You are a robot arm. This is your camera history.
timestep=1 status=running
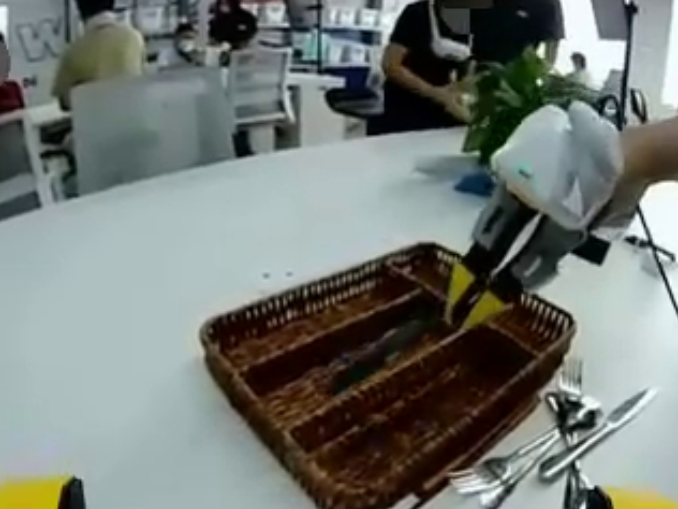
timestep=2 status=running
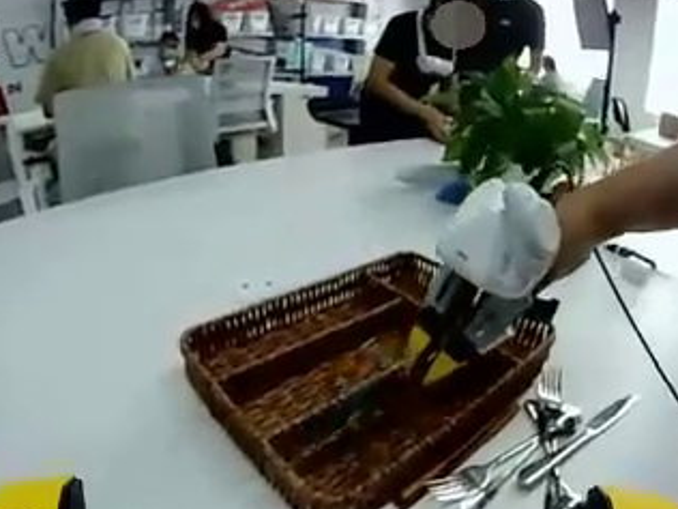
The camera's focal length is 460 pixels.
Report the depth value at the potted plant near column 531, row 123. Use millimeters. 774 mm
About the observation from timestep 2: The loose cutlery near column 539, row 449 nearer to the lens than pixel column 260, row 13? yes
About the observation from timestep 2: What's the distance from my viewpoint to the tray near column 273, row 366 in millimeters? 435 mm
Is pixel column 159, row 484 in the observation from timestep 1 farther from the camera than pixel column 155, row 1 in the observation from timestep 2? no
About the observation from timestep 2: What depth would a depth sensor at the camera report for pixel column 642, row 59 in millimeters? 4012 mm
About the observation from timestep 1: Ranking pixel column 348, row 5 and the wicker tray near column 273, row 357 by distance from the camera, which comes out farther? pixel column 348, row 5
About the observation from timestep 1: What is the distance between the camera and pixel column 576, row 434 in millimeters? 377 mm
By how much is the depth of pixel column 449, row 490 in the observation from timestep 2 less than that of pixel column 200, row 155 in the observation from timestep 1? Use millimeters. 908 mm
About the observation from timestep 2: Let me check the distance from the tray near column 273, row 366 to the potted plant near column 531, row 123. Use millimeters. 652 mm
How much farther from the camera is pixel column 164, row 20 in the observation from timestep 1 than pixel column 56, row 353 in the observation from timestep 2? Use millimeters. 3594 mm
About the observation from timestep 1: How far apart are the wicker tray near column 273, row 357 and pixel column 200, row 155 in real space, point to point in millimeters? 970 mm
